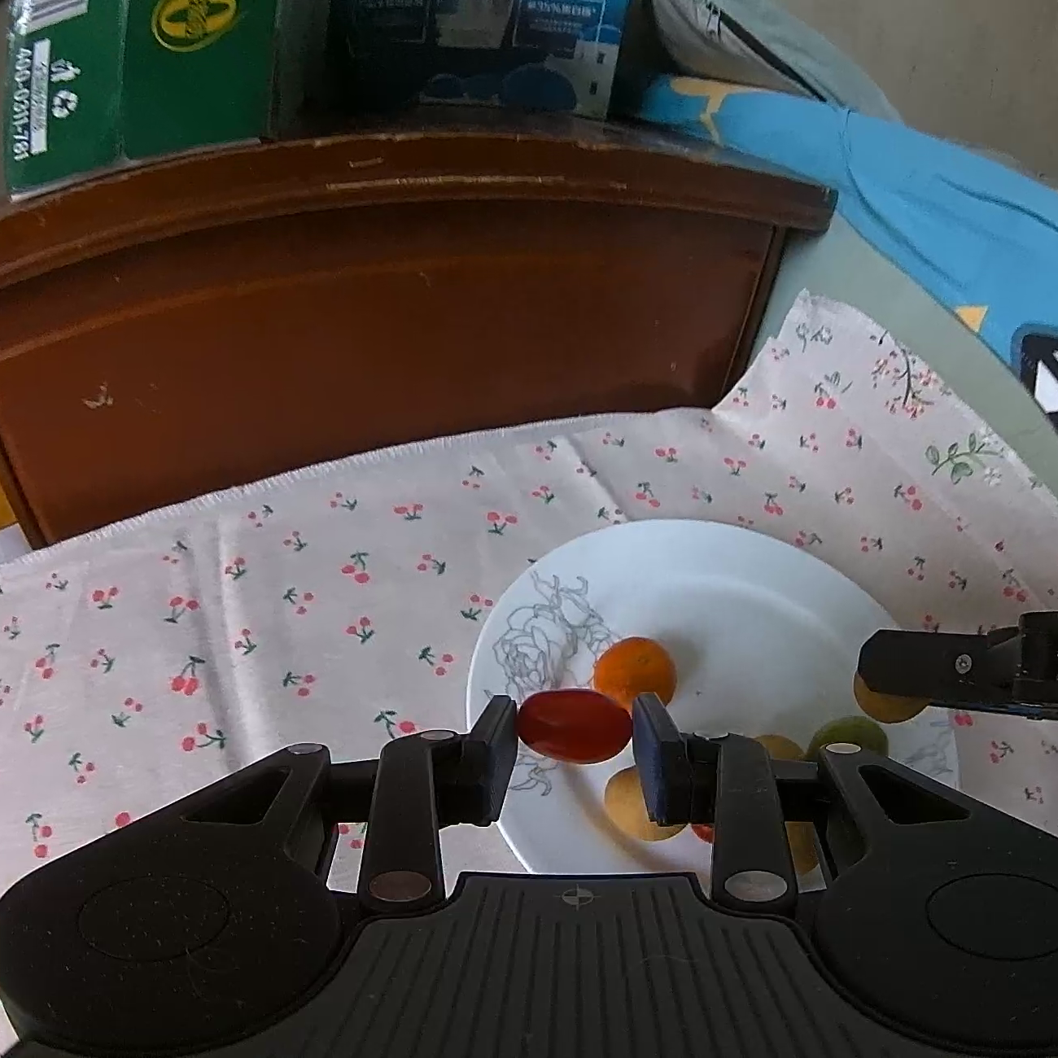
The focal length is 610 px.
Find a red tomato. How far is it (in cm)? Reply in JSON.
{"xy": [576, 725], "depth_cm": 14.9}
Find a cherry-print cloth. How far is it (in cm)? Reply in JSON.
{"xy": [120, 666], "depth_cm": 19.4}
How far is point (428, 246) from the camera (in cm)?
23.7
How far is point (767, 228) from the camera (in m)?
0.313
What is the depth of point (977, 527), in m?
0.273
